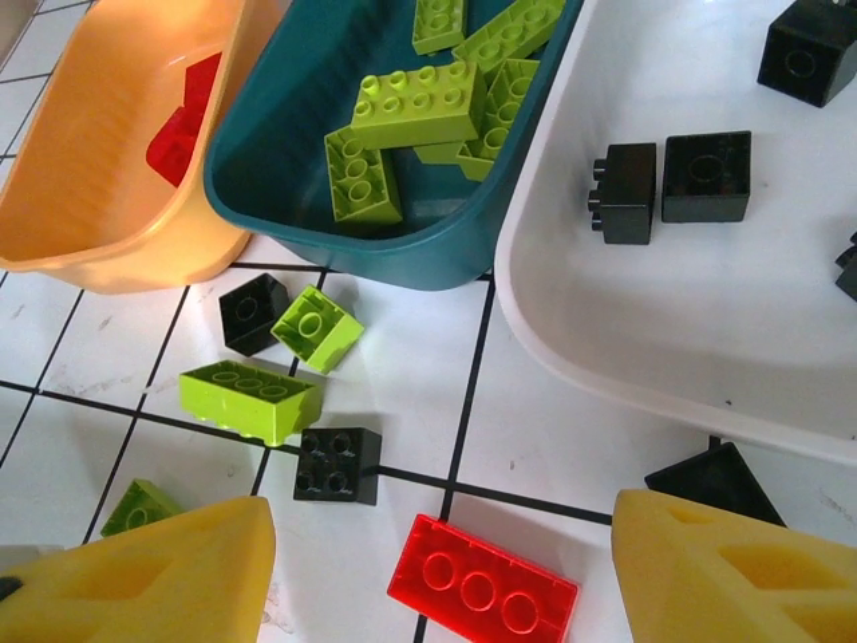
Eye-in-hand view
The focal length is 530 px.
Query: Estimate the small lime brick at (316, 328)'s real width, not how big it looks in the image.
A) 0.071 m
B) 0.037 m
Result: B
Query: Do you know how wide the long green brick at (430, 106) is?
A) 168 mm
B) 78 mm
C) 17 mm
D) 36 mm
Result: D
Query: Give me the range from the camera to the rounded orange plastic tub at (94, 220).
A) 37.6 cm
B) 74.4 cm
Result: A
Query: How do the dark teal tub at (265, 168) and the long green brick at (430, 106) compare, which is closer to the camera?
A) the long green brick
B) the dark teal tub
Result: A
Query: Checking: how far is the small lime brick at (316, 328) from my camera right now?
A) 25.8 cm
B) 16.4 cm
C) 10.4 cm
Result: A
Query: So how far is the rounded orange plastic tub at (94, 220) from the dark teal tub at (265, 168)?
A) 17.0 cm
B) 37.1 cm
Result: A
